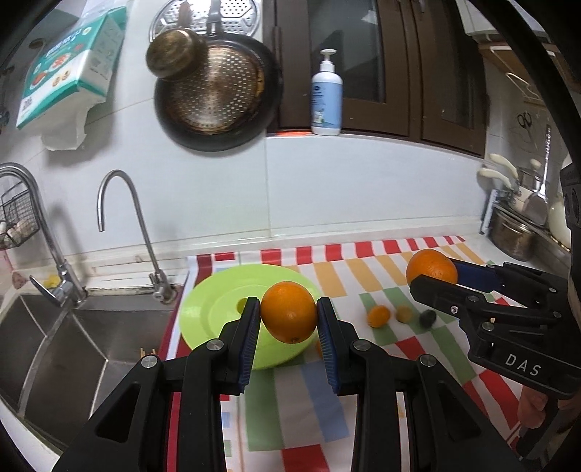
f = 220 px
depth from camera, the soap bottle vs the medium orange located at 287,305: farther
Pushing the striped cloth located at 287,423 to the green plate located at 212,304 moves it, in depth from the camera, farther
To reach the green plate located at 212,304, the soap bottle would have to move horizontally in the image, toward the left.
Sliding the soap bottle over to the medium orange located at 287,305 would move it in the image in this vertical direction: down.
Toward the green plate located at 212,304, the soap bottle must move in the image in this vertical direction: down.
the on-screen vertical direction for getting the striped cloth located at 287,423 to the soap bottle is up
